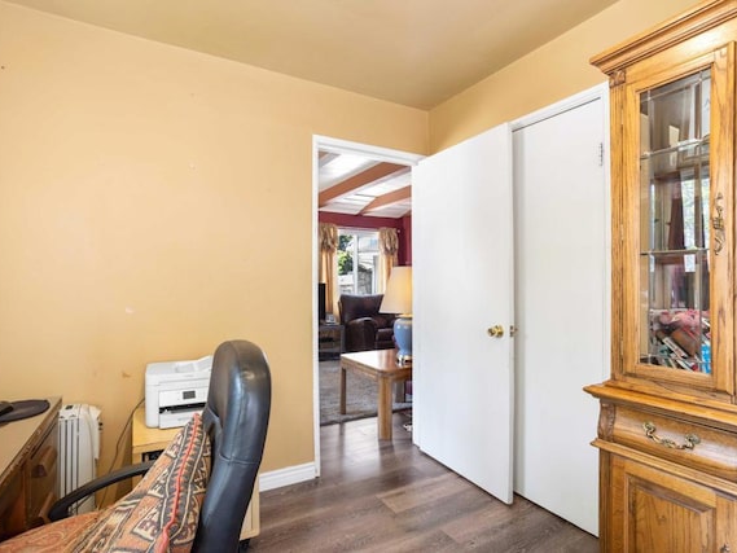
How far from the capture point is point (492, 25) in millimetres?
2042

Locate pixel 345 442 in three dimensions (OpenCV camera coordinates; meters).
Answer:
(-0.18, 1.27, 3.15)

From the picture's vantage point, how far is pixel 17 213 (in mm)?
1838

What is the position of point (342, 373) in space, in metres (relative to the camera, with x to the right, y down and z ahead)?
(-0.25, 0.90, 3.82)

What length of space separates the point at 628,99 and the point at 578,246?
2.52 feet

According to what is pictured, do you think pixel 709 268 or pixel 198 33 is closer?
pixel 709 268

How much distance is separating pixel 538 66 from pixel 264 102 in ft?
5.08

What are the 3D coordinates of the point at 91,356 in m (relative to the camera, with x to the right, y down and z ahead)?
(-1.37, 0.40, 1.98)

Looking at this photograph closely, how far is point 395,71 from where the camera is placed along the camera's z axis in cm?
249

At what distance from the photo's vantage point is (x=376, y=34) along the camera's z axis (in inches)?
82.6

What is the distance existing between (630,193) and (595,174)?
1.90 ft

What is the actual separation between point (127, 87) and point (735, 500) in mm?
2880

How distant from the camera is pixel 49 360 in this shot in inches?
74.6

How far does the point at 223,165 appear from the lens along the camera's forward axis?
2.31 m

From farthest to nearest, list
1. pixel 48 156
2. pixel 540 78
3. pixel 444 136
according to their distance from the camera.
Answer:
pixel 444 136 → pixel 540 78 → pixel 48 156

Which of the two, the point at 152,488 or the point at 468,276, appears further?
the point at 468,276

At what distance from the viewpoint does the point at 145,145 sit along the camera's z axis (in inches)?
83.0

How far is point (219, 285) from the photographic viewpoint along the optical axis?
2.30 m

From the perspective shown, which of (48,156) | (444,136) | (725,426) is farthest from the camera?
(444,136)

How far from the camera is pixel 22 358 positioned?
1844mm

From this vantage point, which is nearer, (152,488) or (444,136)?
(152,488)

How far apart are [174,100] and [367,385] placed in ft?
11.9

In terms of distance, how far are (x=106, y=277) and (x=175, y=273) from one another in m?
0.32
